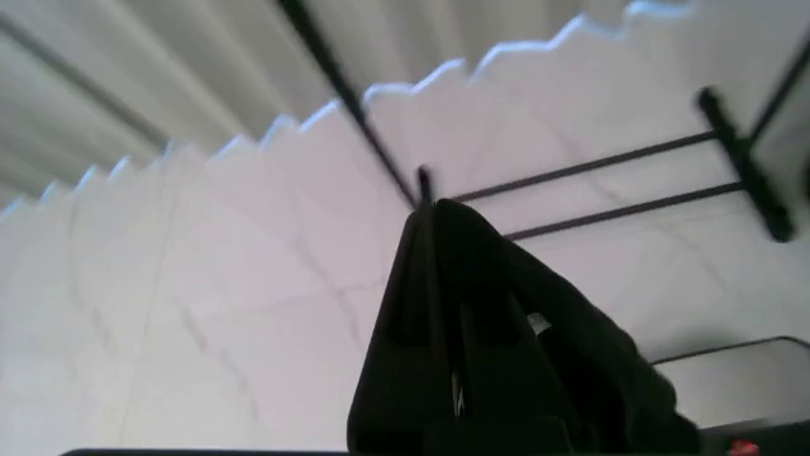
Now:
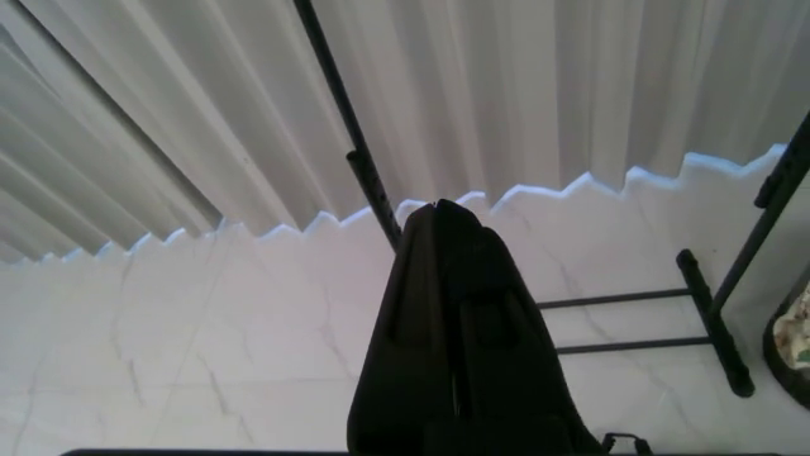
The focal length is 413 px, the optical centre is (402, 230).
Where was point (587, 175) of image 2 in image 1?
[580, 18]
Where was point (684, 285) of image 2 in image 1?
[708, 128]
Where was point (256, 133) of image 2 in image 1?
[169, 17]
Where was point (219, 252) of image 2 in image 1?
[171, 179]
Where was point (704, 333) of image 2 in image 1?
[735, 179]
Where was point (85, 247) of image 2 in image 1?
[21, 198]
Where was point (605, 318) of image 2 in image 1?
[616, 180]
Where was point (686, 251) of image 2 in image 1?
[707, 88]
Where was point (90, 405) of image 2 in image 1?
[61, 361]
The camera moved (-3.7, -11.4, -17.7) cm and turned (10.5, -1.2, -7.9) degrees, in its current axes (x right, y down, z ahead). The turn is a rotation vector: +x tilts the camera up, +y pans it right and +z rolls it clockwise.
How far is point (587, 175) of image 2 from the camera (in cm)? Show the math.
In image 1: (580, 18)
Lens distortion: small
Corrected for the turn = (580, 18) rotated by (-10.5, 1.2, 7.9) degrees = (599, 129)
Disparity in y = 129 - 175 = -46 px
Pixels from centre = 129 - 230 = -101 px
Depth = (focal length * move down - pixels from centre * move ahead) / disparity = (413 * (-11.4) - (-101) * (-17.7)) / (-46) = (-4708.2 - 1787.7) / (-46) = -6495.9 / (-46) = 141.2 cm
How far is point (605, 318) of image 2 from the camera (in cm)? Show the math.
In image 1: (616, 180)
Lens distortion: small
Corrected for the turn = (616, 180) rotated by (-10.5, 1.2, 7.9) degrees = (627, 286)
Disparity in y = 286 - 318 = -32 px
Pixels from centre = 286 - 230 = 56 px
Depth = (focal length * move down - pixels from centre * move ahead) / disparity = (413 * (-11.4) - 56 * (-17.7)) / (-32) = (-4708.2 - (-991.2)) / (-32) = -3717 / (-32) = 116.2 cm
